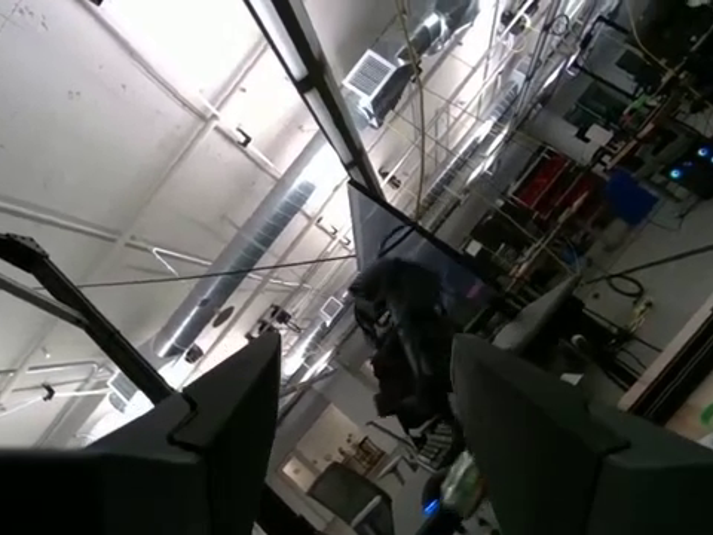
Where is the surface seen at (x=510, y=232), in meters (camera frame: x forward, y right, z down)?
(5.496, 1.683, -0.384)

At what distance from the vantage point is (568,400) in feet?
0.247

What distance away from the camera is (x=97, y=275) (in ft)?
10.960

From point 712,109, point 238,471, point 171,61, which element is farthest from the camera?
point 712,109

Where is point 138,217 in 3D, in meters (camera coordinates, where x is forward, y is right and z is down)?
(3.310, -1.527, -0.349)

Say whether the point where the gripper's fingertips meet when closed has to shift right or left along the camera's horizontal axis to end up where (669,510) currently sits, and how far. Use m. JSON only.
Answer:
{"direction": "right", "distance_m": 0.028}

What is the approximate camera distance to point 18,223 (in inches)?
100.67

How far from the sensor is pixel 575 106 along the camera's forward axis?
17.998ft

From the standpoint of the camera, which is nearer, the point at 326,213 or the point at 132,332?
the point at 132,332

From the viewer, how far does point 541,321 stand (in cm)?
127.0

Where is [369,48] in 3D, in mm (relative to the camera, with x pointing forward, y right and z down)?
(4138, 101, -1854)

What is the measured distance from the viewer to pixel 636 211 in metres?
5.274

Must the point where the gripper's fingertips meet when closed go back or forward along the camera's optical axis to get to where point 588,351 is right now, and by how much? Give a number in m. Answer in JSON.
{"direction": "forward", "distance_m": 1.553}

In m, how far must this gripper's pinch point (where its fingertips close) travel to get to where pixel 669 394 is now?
0.775

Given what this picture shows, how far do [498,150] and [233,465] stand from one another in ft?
19.759

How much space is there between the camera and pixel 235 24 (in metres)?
2.943

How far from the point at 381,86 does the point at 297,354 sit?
117.74 inches

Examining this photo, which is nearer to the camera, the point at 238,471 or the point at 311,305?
the point at 238,471

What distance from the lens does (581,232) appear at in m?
5.373

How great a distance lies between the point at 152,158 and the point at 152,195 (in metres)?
0.304

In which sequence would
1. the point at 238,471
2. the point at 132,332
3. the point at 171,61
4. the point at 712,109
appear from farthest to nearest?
the point at 712,109 > the point at 132,332 > the point at 171,61 > the point at 238,471

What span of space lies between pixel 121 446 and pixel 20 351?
3922 millimetres

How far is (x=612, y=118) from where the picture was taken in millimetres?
5232

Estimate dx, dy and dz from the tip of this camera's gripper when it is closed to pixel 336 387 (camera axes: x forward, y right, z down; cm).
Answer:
(516.1, -22.8, 127.8)

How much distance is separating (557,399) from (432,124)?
5.750 m

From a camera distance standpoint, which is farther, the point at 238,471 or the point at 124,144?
the point at 124,144

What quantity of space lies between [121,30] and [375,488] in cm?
324.8
